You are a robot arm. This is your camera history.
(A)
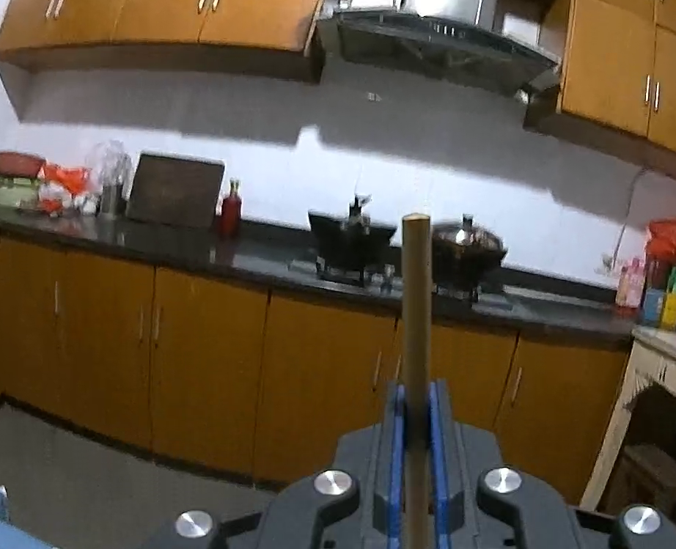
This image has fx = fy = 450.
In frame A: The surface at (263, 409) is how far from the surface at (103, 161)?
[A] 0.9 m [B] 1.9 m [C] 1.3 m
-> [C]
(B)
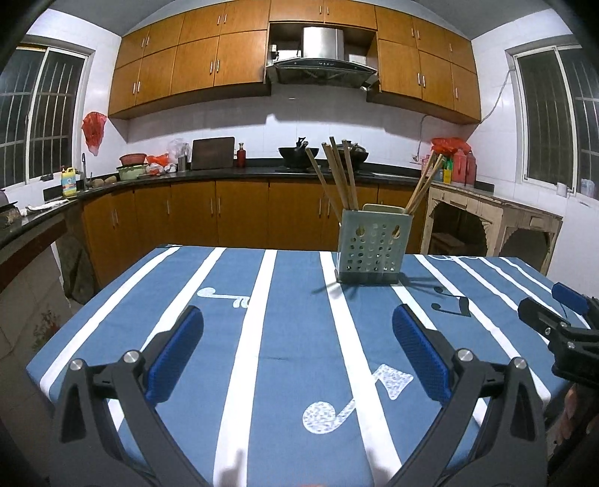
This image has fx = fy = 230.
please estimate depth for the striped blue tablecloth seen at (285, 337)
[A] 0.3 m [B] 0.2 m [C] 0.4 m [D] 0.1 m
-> [A]
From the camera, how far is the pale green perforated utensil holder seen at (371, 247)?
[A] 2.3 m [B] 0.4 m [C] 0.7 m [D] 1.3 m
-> [B]
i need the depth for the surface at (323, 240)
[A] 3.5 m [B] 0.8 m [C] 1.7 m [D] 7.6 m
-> [C]
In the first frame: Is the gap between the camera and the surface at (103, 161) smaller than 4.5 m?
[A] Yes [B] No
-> [A]
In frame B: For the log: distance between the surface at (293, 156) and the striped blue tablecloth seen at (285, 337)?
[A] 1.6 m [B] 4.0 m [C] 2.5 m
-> [A]
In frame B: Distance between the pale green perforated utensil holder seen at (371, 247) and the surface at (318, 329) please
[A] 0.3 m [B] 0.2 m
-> [B]
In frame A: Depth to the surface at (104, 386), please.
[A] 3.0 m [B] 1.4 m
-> [B]
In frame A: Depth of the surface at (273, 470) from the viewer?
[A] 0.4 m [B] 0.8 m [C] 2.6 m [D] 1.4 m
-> [D]
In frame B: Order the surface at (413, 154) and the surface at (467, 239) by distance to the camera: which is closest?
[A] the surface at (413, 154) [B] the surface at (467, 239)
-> [B]
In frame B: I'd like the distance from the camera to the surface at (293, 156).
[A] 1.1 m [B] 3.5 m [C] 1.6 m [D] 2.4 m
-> [C]
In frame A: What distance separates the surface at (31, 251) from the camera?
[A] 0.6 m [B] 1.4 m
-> [B]
